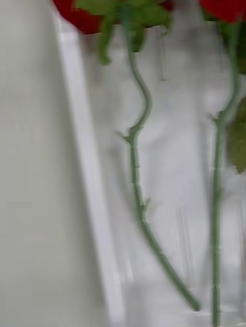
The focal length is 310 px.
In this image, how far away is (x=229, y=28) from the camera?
0.725 ft

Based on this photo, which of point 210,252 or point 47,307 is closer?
point 210,252

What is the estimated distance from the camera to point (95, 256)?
0.899ft

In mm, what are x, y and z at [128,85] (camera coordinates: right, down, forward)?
(4, -60, 246)

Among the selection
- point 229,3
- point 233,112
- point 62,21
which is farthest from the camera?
point 233,112

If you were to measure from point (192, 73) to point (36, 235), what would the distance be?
18.8 cm

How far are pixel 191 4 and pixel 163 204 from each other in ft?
0.506

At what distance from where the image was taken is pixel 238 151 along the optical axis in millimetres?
240

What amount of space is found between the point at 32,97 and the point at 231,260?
0.705 feet

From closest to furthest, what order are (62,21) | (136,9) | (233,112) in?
1. (136,9)
2. (62,21)
3. (233,112)

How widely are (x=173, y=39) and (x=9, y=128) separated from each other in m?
0.150

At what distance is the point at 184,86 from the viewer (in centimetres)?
24.3

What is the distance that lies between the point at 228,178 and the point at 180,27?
123 mm

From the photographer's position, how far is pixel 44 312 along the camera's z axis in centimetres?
28.2

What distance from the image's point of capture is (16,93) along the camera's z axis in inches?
10.36

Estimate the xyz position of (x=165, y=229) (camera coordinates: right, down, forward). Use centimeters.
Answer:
(3.6, 5.5, 25.6)

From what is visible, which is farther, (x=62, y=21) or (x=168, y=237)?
(x=168, y=237)

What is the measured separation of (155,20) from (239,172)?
127mm

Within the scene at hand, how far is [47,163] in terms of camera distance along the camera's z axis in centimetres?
26.8

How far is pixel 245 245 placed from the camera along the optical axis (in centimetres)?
25.3

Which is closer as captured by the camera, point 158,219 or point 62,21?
point 62,21

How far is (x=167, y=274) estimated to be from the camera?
26.0 centimetres

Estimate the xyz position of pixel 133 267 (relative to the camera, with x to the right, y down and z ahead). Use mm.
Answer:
(9, 89, 261)
